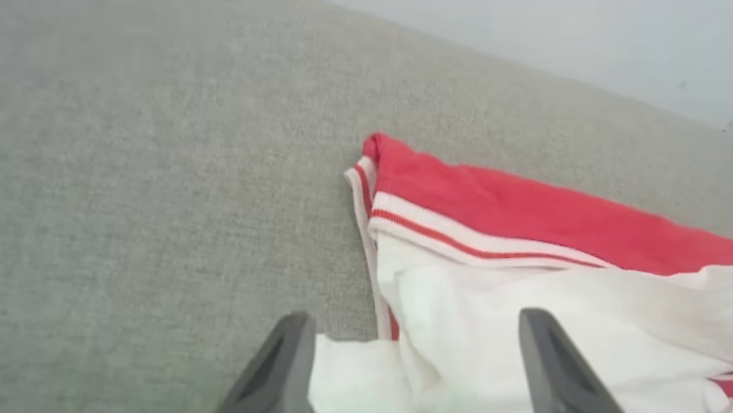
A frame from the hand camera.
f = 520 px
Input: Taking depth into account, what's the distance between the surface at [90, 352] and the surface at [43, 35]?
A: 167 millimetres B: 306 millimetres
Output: A
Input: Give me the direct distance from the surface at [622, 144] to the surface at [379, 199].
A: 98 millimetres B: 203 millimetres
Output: B
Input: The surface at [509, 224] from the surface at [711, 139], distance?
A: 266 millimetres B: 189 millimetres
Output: A
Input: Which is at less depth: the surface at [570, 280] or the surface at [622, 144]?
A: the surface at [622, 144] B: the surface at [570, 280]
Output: B
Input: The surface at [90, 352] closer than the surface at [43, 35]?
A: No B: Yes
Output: B
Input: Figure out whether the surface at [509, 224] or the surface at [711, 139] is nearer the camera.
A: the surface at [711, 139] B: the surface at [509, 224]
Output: B
